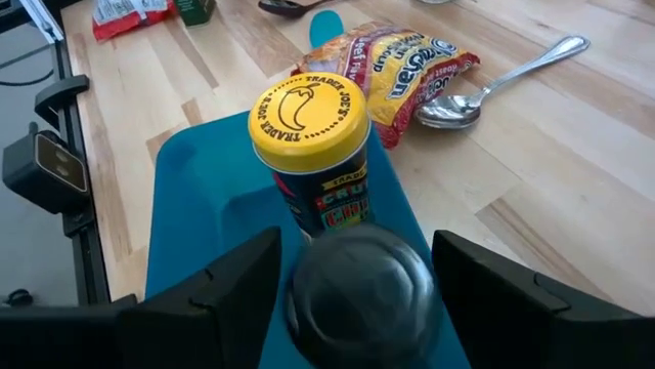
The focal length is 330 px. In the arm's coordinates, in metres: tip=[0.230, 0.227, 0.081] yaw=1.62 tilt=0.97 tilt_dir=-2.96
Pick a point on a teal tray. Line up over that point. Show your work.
Teal tray: at (195, 195)
Going straight down, the gripper lands at: (360, 242)
Error right in the image ≈ -0.116 m
Error up in the image ≈ 0.077 m
Image right, in the arm's axes = (cos(yaw), sin(yaw)) = (cos(1.62), sin(1.62)) = (-0.049, 0.999)
Image up, in the arm's axes = (-sin(yaw), cos(yaw)) = (-0.999, -0.049)
Move = error right × image right + error up × image up = -0.116 × (-0.049, 0.999) + 0.077 × (-0.999, -0.049) = (-0.071, -0.120) m
Goal = tip + move = (0.230, 0.227) + (-0.071, -0.120) = (0.159, 0.107) m
Distance to move = √((-0.071)² + (-0.120)²) = 0.139 m
Lined up before the move (within 0.02 m)? 0.139 ≥ 0.02, so no
